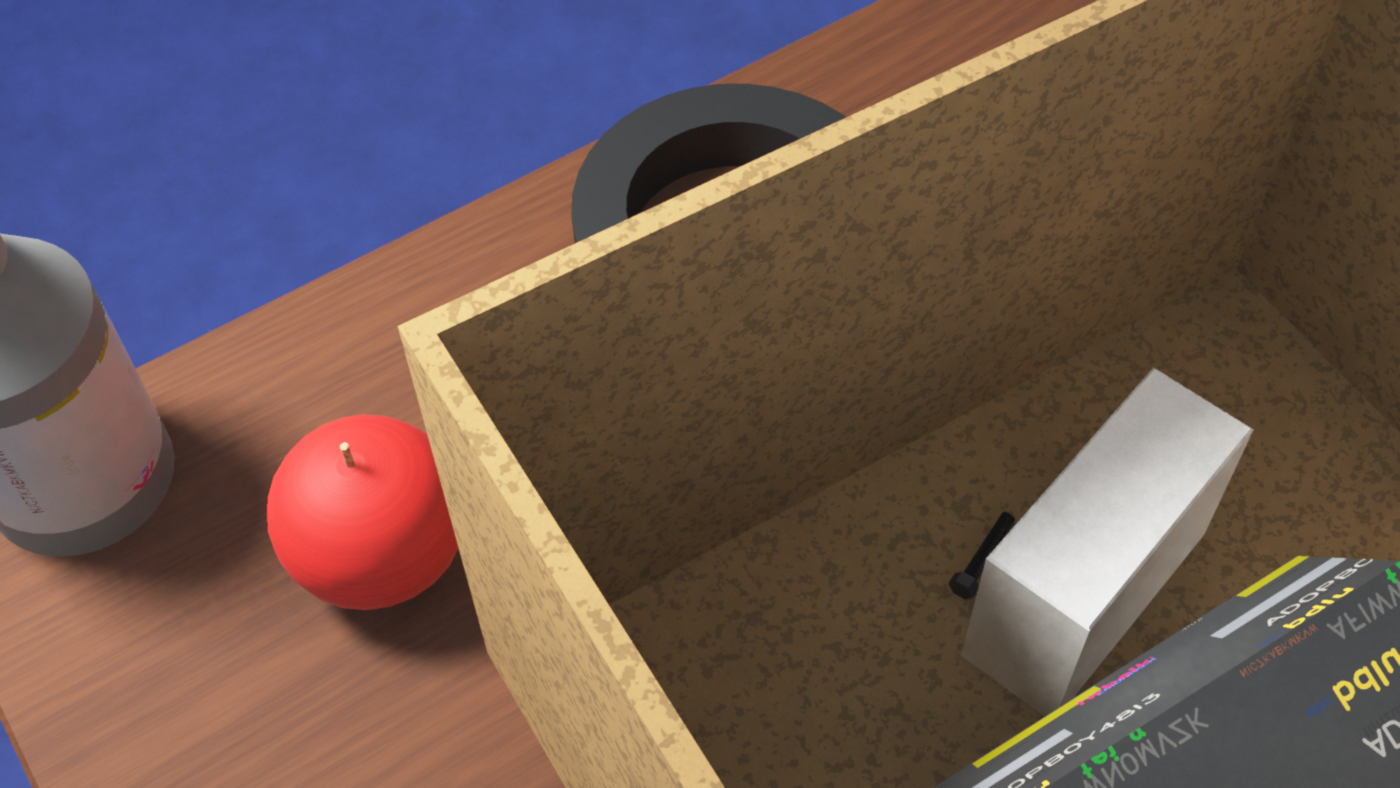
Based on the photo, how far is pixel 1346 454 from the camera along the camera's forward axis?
55.4 cm

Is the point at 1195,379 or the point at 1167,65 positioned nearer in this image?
the point at 1167,65

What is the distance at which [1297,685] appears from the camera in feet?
1.251

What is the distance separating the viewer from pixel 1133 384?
1.874 feet

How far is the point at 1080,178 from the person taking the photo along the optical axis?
1.601 feet

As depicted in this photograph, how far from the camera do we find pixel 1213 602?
52.5 cm

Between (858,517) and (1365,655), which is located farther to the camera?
(858,517)

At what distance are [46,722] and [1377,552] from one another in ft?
1.361

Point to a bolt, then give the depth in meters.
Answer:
(973, 570), 0.526 meters

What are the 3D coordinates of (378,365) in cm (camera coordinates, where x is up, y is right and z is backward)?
(1.0, -11.1, -58.4)

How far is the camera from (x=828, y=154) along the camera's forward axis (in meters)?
0.411

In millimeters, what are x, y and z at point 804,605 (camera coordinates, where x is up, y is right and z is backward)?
(-66, 33, -527)

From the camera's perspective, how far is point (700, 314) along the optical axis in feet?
1.421

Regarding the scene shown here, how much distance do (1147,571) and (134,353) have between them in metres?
1.417

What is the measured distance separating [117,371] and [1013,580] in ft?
0.891

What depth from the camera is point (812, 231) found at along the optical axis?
1.419 feet

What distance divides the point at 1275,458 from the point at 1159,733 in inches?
7.93

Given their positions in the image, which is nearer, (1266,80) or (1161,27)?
(1161,27)
